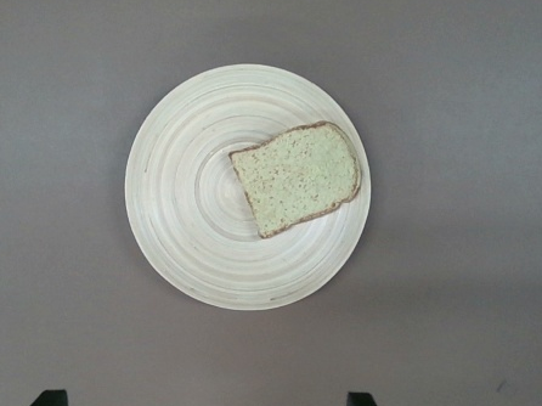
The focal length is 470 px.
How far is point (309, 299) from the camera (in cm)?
64.0
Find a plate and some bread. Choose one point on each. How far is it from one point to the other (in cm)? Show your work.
Plate: pixel (193, 227), depth: about 61.3 cm
Bread: pixel (297, 176), depth: about 57.4 cm
Difference in the image plane: about 14.3 cm
Depth difference = 61.3 - 57.4 = 3.9 cm
Straight-line distance = sqrt(difference in the image plane^2 + depth difference^2) = sqrt(14.3^2 + 3.9^2) = 14.8 cm
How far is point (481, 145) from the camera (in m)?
0.601
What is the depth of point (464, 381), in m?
0.647
